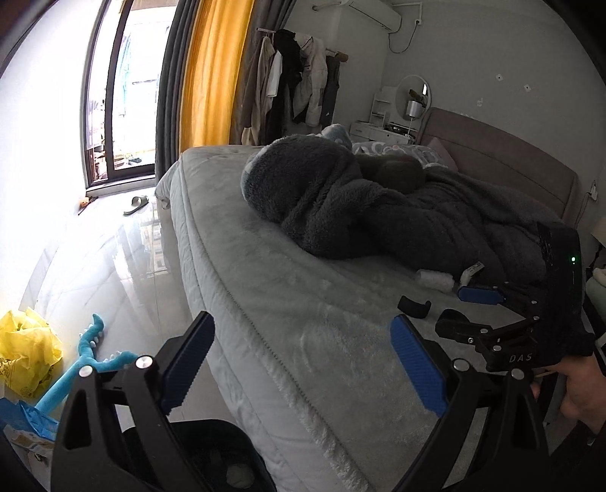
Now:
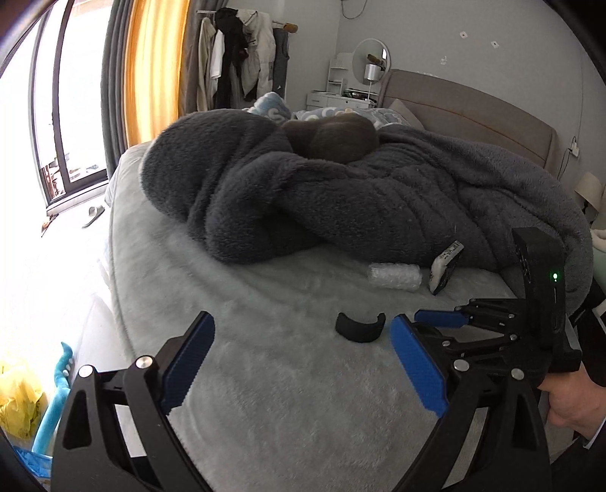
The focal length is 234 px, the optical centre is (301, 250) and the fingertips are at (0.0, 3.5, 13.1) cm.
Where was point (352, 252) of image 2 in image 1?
[405, 260]
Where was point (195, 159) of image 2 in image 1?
[302, 172]
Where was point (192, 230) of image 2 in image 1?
[291, 226]
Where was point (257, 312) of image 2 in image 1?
[346, 289]
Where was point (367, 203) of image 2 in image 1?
[421, 226]
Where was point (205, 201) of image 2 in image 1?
[306, 206]
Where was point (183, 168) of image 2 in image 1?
[292, 177]
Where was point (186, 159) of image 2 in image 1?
[295, 170]
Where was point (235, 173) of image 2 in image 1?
[337, 189]
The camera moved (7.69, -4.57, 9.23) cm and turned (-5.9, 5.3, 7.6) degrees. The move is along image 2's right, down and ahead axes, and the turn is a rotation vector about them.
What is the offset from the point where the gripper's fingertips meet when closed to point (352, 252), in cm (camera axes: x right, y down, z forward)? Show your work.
In image 1: (405, 260)
Lens distortion: small
Without the rotation = (405, 260) rotated by (5.9, -5.3, -7.6) degrees = (379, 224)
Parallax in y = 224 − 252 = -28 px
Pixels from centre = 224 − 250 = -26 px
Depth = (focal length × move down − pixels from centre × move ahead) / parallax = (234 × (-4.57) − (-26) × 9.23) / (-28) = (-1069.38 − (-239.98)) / (-28) = -829.4 / (-28) = 29.6 cm
Right of the camera ≈ 6.6 cm
Down from the camera ≈ 0.2 cm
From the fingertips = (right, down, depth) − fingertips = (6.6, 0.2, 29.6) − (0.0, 3.5, 13.1) = (6.6, -3.3, 16.5) cm
Between the fingers? no
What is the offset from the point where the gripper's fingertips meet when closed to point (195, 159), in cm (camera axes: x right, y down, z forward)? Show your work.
In image 1: (302, 172)
Lens distortion: too large to triangulate
Depth ≈ 24.1 cm
Right of the camera ≈ -12.5 cm
Down from the camera ≈ -10.8 cm
From the fingertips = (right, down, depth) − fingertips = (-12.5, -10.8, 24.1) − (0.0, 3.5, 13.1) = (-12.5, -14.3, 11.0) cm
Between the fingers? no
